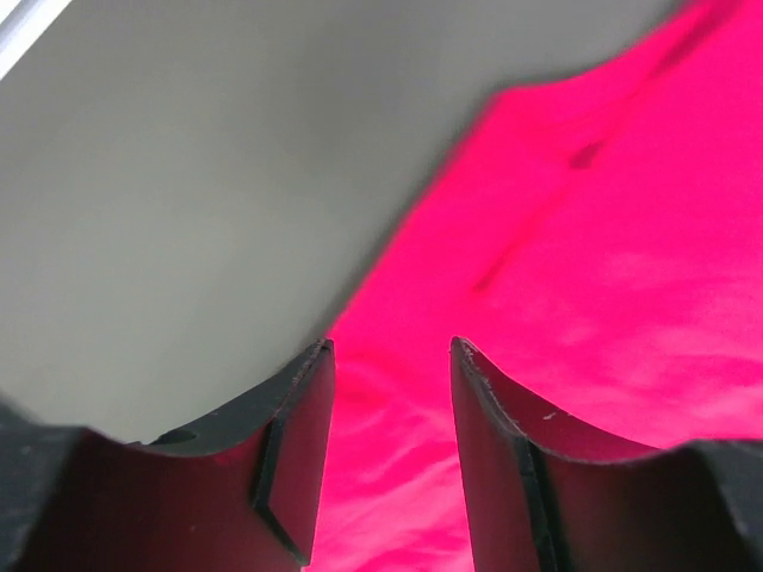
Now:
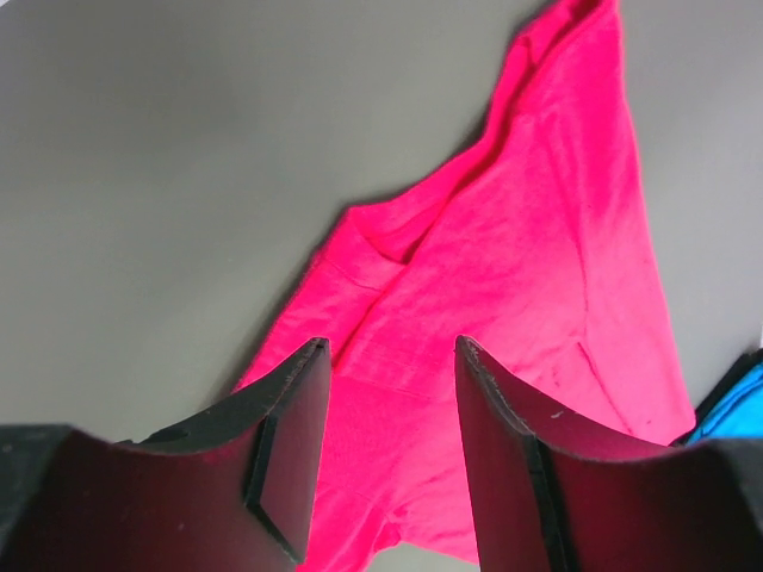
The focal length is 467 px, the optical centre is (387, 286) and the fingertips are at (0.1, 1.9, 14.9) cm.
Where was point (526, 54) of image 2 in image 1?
out of view
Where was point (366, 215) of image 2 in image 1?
[529, 97]
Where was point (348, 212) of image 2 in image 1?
[508, 93]
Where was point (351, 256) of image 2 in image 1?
[507, 150]
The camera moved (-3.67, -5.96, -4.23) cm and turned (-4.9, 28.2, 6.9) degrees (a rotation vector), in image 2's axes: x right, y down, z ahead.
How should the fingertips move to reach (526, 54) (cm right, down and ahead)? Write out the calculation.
Same point in image 1: out of view, so can't triangulate
Depth ≈ 24.1 cm
Right of the camera = (x - centre x) * depth / focal length = (526 - 387) * 24.1 / 467 = 7.2 cm
Down from the camera = (y - centre y) * depth / focal length = (54 - 286) * 24.1 / 467 = -12.0 cm
Offset = (right, down, depth) - fingertips = (7.2, -12.0, 24.1) - (0.1, 1.9, 14.9) = (7.1, -13.9, 9.2) cm
Between the fingers? no
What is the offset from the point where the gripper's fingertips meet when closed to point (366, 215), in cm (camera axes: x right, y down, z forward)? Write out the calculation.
Same point in image 1: (529, 97)
Lens distortion: small
Corrected for the turn = (529, 97) rotated by (4.9, -28.2, -6.9) degrees = (268, 49)
Parallax in y = 49 - 215 = -166 px
Pixels from centre = 49 - 286 = -237 px
Depth = (focal length * move down - pixels from centre * move ahead) / parallax = (467 * (-5.96) - (-237) * (-4.23)) / (-166) = (-2783.32 - 1002.51) / (-166) = -3785.83 / (-166) = 22.8 cm
Right of the camera = (x - centre x) * depth / focal length = (366 - 387) * 22.8 / 467 = -1.0 cm
Down from the camera = (y - centre y) * depth / focal length = (215 - 286) * 22.8 / 467 = -3.5 cm
Offset = (right, down, depth) - fingertips = (-1.0, -3.5, 22.8) - (0.1, 1.9, 14.9) = (-1.1, -5.4, 7.9) cm
Between the fingers? no
